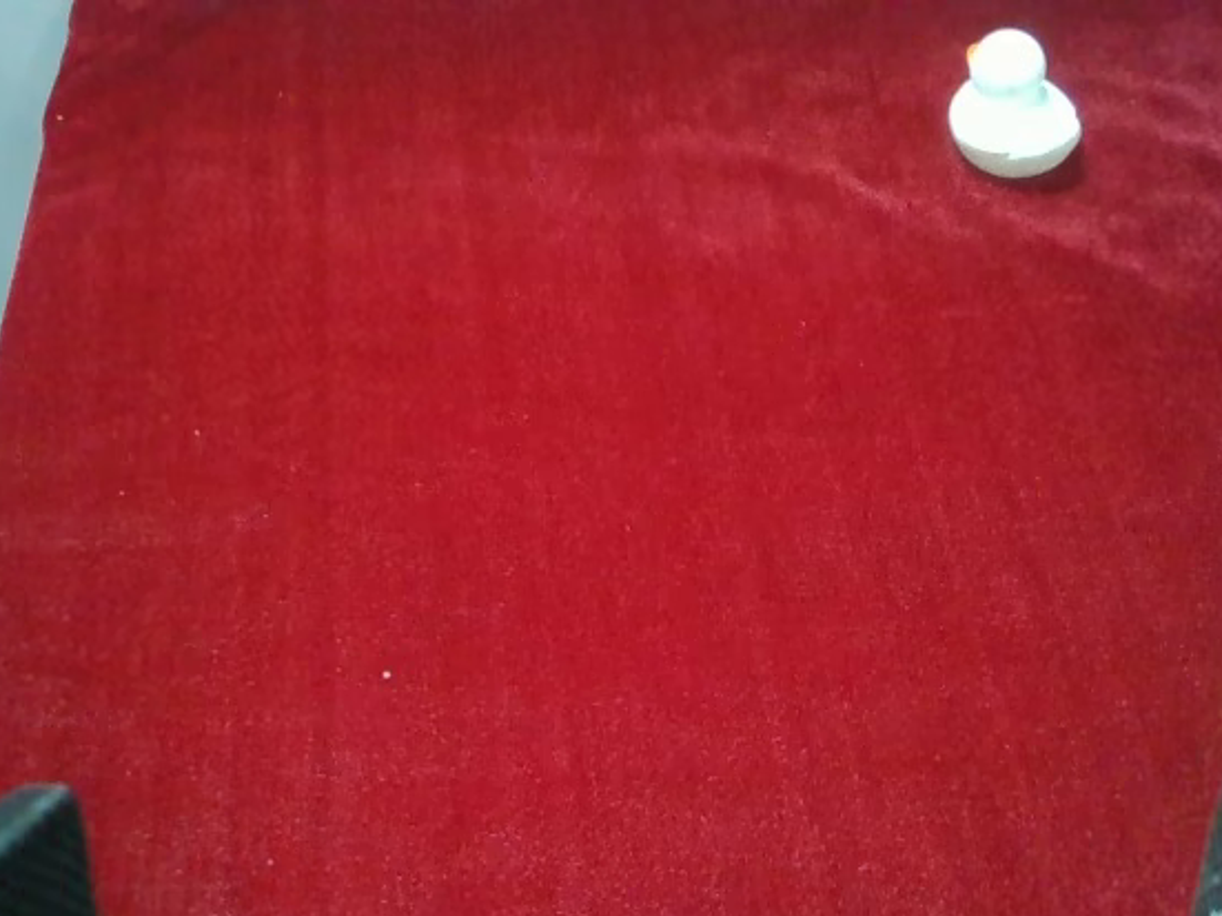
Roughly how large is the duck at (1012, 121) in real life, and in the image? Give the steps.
Real size ≈ 5.8 cm
Opposite edges: (972, 45), (1041, 174)
Size in the image = sqrt((1041 - 972)^2 + (174 - 45)^2) = 146 px
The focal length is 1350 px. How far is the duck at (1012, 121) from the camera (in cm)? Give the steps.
Depth = focal length * real size / size in the image = 1350 * 5.8 / 146 = 53.6 cm
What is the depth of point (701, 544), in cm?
43.5
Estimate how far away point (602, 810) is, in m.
0.39
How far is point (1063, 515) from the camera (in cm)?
43.5
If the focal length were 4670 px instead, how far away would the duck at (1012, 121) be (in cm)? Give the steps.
Depth = focal length * real size / size in the image = 4670 * 5.8 / 146 = 185.5 cm
